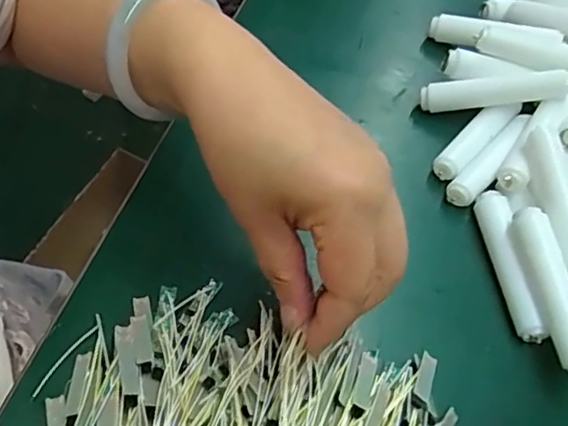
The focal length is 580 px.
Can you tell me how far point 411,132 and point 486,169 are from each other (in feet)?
0.214

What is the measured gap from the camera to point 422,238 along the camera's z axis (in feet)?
1.199

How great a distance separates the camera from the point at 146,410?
0.842 ft

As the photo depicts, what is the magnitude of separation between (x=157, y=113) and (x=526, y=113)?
0.253m

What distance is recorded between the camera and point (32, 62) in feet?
1.102

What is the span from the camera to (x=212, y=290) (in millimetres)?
310

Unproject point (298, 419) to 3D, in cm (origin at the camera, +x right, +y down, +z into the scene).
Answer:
(0.6, 9.0, 25.0)

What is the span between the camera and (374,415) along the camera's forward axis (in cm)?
26.1

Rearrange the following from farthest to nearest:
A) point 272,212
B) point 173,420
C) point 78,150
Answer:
point 78,150, point 173,420, point 272,212

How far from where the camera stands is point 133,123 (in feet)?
4.468

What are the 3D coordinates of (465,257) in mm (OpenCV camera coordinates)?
(111, 27, 358)

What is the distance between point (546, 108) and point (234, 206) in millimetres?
254

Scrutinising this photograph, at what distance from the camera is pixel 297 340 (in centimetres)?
25.7

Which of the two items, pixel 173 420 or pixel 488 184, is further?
pixel 488 184

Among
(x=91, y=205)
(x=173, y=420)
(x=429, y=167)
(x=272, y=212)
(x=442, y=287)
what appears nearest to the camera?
(x=272, y=212)

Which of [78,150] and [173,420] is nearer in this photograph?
[173,420]

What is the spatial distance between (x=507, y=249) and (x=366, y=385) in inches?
4.95

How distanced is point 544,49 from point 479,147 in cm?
8.3

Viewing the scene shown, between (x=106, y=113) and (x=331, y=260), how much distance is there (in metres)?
1.262

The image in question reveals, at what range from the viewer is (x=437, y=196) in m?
0.378

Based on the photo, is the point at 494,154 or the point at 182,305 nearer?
the point at 182,305

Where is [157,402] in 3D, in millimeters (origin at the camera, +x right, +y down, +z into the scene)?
(-58, 87, 260)

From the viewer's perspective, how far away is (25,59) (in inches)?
13.25
